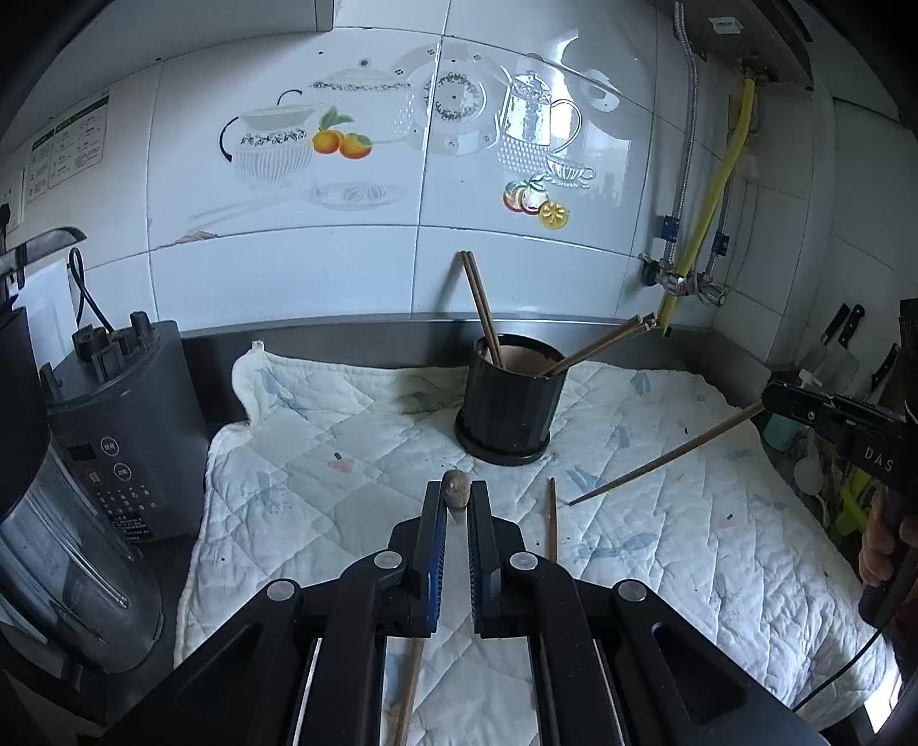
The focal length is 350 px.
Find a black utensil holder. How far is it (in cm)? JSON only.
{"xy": [505, 418], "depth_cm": 35.7}
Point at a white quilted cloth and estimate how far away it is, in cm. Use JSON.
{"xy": [336, 454], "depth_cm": 35.4}
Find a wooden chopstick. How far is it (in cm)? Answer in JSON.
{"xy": [466, 257], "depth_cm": 39.4}
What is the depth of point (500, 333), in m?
0.409
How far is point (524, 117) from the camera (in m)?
0.321
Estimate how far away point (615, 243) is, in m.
0.456
